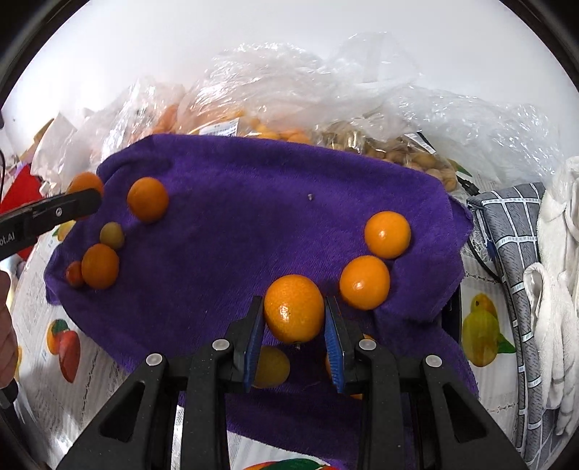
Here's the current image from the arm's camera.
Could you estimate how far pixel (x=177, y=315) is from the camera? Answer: Depth: 0.135 meters.
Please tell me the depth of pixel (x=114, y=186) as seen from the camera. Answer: 0.177 meters.
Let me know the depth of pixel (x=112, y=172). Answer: The camera is 0.183 meters from pixel (x=112, y=172).
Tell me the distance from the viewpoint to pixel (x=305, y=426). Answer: The depth is 0.088 meters.
